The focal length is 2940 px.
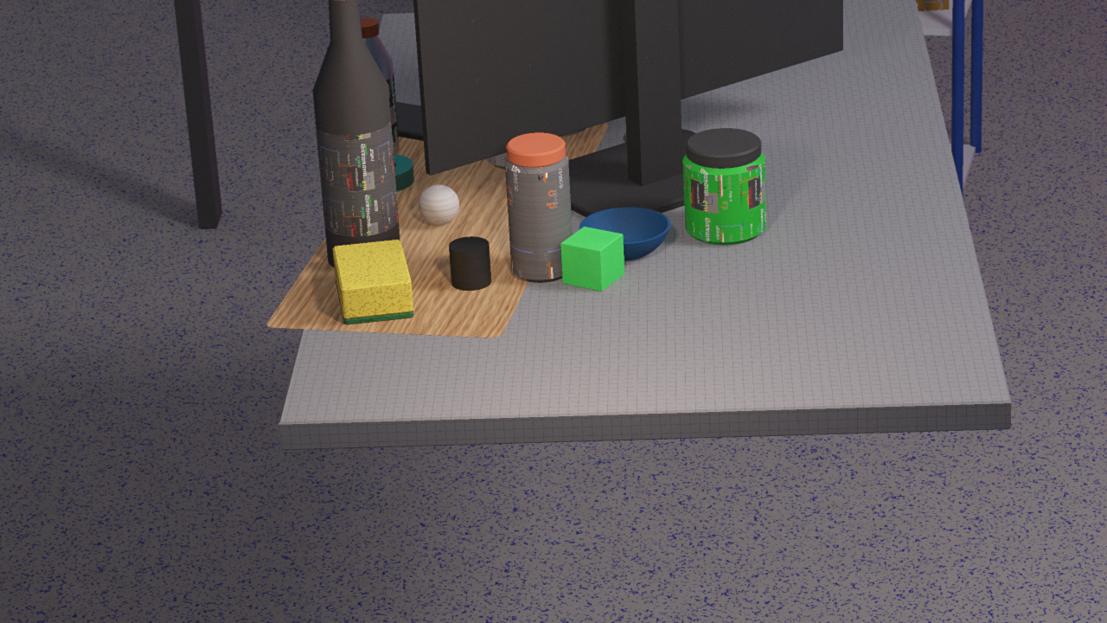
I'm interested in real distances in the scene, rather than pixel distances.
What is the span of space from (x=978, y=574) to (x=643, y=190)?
99.5 cm

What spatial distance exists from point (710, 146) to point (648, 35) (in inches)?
6.26

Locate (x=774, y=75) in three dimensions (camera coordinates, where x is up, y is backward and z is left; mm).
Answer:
(276, -3451, -259)

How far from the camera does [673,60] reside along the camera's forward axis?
10.200 feet

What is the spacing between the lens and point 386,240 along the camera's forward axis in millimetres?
2969

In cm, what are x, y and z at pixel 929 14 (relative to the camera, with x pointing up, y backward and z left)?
(49.5, -490.0, -62.6)

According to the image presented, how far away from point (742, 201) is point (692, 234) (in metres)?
0.07

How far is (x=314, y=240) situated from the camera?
16.323 feet

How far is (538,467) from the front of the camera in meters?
4.20

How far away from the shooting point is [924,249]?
2.98m

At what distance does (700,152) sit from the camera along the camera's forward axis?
2.98 m

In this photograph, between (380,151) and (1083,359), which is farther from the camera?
(1083,359)

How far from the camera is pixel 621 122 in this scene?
3340 mm

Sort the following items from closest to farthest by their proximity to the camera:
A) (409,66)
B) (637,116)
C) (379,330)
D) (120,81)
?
(379,330) → (637,116) → (409,66) → (120,81)

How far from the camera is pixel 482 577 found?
393.0 centimetres

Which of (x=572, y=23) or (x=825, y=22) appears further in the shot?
(x=825, y=22)

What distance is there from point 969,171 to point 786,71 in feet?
5.59

